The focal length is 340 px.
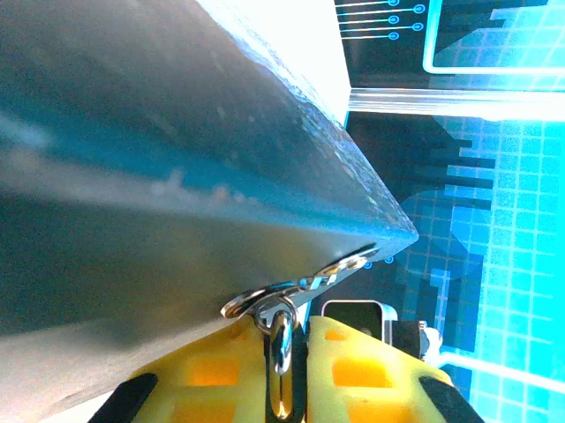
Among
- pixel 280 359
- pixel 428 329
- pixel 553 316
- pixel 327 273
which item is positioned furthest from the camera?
pixel 553 316

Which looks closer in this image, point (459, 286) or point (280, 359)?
point (280, 359)

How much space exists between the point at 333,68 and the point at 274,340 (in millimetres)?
586

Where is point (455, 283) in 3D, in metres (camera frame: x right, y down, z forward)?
(0.321, 0.134, 0.632)

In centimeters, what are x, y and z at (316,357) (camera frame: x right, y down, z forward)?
(0.7, 2.9, 6.8)

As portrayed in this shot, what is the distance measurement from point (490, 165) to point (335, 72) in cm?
36.1

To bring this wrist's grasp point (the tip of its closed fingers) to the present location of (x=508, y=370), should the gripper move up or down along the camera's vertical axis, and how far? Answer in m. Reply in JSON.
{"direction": "down", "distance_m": 0.234}

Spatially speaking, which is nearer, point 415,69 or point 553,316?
point 553,316

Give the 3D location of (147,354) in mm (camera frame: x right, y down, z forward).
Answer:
(-30, 32, 75)

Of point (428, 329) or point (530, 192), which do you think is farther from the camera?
point (530, 192)

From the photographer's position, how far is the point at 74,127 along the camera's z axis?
28mm

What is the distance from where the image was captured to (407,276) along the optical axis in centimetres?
66.0

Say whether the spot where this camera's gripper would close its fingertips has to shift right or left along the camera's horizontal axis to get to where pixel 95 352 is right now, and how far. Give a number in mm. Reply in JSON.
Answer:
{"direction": "left", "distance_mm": 33}

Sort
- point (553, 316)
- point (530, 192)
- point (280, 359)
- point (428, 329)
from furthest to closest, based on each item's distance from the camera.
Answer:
point (530, 192) → point (553, 316) → point (428, 329) → point (280, 359)

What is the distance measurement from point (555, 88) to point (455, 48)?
0.215 metres

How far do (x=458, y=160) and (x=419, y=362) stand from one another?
0.720 metres

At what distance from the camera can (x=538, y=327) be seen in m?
0.574

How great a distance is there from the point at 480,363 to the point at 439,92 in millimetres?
525

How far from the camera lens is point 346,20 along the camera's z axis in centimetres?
59.1

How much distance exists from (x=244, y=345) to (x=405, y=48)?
684mm

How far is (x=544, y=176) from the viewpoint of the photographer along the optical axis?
63.7cm

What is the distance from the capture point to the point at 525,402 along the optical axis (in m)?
0.551

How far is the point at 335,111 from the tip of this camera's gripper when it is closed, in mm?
600

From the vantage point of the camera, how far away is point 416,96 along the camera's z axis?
72.9cm

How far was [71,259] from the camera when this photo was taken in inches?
1.33

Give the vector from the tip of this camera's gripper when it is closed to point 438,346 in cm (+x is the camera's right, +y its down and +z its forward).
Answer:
(9.7, 5.1, 12.1)

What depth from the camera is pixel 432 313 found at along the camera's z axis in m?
0.630
